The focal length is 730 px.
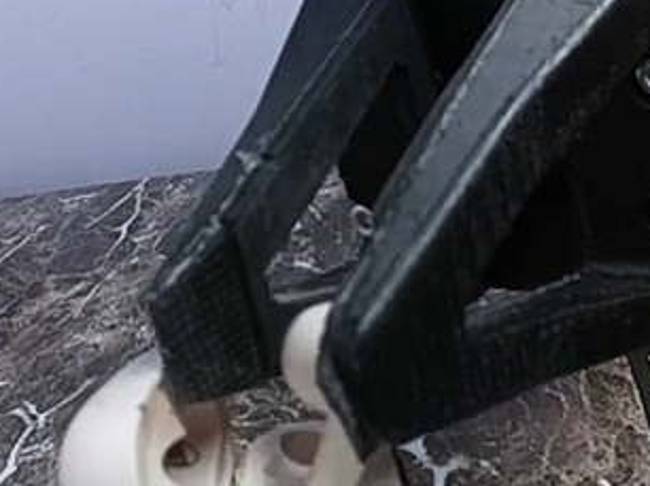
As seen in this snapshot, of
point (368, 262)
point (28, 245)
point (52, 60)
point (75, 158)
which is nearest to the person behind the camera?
point (368, 262)

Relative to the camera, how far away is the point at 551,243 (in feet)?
0.425

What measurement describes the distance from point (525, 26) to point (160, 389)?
0.062m

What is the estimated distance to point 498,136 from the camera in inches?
3.00

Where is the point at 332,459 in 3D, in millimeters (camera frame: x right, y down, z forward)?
(1, 24, 79)

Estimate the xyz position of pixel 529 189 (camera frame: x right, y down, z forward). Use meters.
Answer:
(0.023, -0.006, 0.080)

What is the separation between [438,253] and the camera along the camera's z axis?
72 mm

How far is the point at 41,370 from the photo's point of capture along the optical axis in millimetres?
448

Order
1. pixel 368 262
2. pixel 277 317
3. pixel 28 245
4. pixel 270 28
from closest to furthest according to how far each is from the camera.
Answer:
pixel 368 262, pixel 277 317, pixel 28 245, pixel 270 28

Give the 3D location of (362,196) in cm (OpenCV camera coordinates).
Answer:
(0.7, -0.9, 14.0)

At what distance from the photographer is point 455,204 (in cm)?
7.3

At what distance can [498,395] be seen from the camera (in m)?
0.083

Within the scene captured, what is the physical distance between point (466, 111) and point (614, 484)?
10.22 inches

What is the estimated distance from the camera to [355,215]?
0.572 metres

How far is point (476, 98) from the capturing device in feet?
0.266

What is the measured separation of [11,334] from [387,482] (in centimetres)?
47.9

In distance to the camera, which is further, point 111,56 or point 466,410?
point 111,56

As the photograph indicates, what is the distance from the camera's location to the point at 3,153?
0.864 metres

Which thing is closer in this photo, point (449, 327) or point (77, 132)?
point (449, 327)

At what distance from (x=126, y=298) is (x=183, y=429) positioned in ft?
1.499

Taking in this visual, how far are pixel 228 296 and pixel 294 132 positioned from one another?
0.081ft

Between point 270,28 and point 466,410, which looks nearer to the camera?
point 466,410

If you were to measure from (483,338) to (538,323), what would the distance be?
0.011 m
